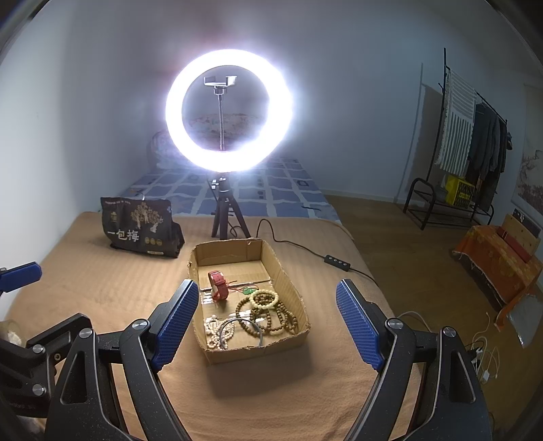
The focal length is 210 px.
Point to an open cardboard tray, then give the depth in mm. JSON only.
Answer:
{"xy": [258, 351], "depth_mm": 259}

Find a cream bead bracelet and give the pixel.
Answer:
(265,300)

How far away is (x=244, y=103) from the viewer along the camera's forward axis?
131.8 cm

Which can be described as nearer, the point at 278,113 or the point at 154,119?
the point at 278,113

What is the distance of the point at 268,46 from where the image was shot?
1154 millimetres

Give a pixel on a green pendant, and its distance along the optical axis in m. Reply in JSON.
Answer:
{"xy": [248, 290], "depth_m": 0.404}

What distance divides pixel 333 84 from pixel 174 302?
1.78m

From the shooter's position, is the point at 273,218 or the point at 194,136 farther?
the point at 273,218

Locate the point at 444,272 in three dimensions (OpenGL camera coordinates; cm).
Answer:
(113.2, -30.3, -95.3)

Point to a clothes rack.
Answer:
[475, 136]

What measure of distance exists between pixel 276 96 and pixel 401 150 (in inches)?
73.03

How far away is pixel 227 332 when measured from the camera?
31.5cm

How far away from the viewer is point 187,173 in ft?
3.49

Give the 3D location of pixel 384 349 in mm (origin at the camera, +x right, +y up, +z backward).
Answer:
(47, -50, -63)

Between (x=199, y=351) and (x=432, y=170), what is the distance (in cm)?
211.0

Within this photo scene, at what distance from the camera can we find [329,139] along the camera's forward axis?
5.187 ft

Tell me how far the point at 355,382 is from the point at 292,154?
1.63 m

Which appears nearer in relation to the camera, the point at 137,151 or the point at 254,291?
the point at 254,291

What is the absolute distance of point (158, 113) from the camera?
3.570 ft

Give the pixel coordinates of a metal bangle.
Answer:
(238, 331)

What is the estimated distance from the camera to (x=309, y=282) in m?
0.45

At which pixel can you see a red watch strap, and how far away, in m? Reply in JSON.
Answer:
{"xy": [218, 285], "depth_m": 0.351}

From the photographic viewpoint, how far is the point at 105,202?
0.42m
